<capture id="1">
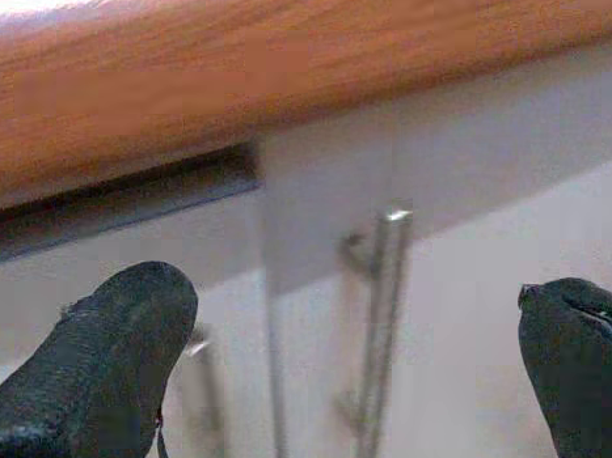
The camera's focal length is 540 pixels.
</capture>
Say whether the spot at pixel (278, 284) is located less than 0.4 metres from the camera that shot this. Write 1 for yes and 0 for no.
1
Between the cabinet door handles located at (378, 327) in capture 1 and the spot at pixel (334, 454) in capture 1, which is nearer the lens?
The nearer one is the cabinet door handles located at (378, 327) in capture 1.
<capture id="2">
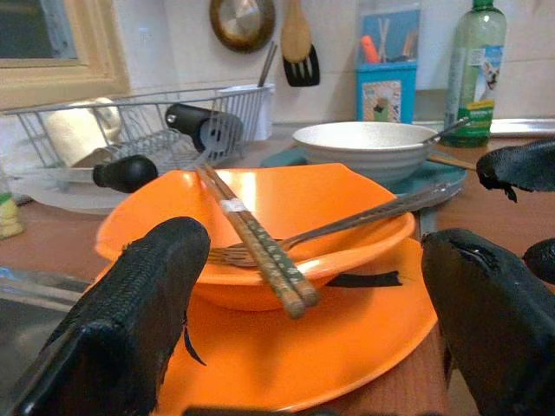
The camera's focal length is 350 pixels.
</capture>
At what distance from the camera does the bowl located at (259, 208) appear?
The depth is 0.301 metres.
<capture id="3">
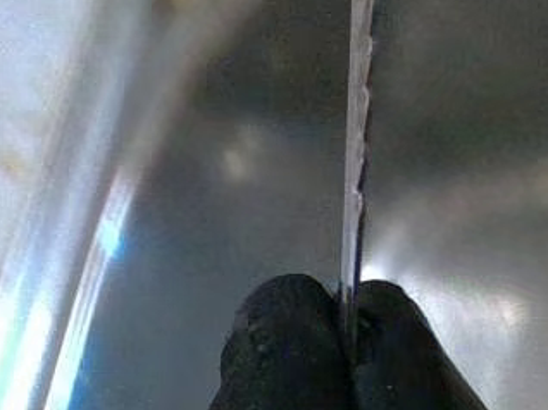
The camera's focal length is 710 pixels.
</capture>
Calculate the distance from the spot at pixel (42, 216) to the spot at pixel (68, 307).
Roughly 0.061 metres.
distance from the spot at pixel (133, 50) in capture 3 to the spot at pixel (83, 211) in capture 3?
The distance is about 0.093 metres.
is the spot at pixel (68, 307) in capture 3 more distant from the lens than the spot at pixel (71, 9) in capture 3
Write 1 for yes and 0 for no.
0
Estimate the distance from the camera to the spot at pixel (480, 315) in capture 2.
Approximately 0.073 metres.
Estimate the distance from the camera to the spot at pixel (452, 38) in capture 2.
Its depth is about 0.629 metres.
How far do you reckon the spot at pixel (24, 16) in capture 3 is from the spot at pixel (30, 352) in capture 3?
Roughly 0.193 metres in a straight line.
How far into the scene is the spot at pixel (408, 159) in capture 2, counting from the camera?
Maybe 0.349 metres.
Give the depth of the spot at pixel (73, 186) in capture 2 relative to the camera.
It's roughly 0.448 metres from the lens.
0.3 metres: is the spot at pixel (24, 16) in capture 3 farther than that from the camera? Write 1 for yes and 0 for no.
1
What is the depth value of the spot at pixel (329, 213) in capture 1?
About 0.170 metres from the camera.
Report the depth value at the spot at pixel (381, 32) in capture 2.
That's 0.635 metres.
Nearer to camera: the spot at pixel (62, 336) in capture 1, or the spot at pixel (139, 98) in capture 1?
Should be the spot at pixel (62, 336) in capture 1.
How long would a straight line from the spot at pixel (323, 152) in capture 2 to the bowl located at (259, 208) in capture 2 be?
Around 0.098 metres, point to point.
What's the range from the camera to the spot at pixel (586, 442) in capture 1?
About 0.077 metres from the camera.
